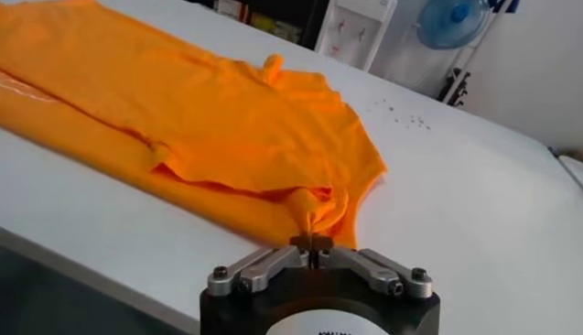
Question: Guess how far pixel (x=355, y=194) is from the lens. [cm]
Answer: Around 30.8 centimeters.

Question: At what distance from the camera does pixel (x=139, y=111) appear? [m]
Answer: Roughly 0.325 meters.

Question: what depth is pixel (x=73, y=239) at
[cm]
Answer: 20.1 centimeters from the camera.

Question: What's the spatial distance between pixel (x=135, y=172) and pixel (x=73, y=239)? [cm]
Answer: They're about 7.4 centimeters apart.

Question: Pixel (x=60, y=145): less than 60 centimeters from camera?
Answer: Yes

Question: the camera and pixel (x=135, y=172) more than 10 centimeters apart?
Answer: Yes

